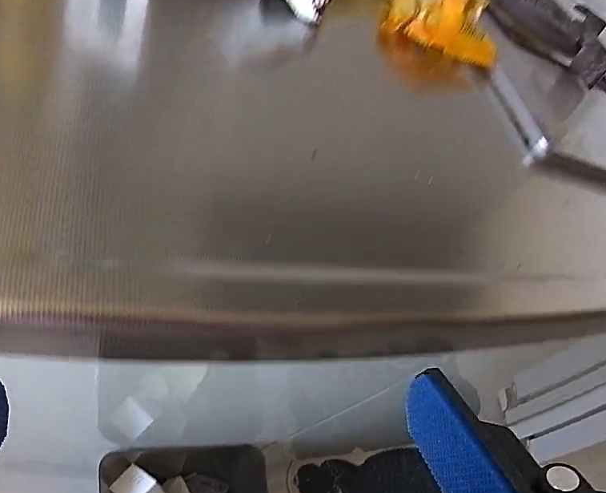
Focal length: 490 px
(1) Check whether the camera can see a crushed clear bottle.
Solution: no
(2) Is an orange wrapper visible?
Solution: yes
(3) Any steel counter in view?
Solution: yes
